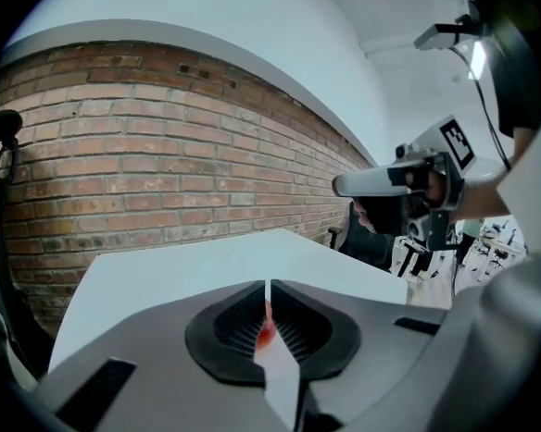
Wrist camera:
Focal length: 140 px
Give a pixel on the brick wall, and its distance along the optical axis in m. 159,167, 0.341 m
How far back from the lens is the spot at 351,238? Looks like 1.165 m.
In this picture, how far from the camera is the spot at 308,233? Depth: 0.930 m.
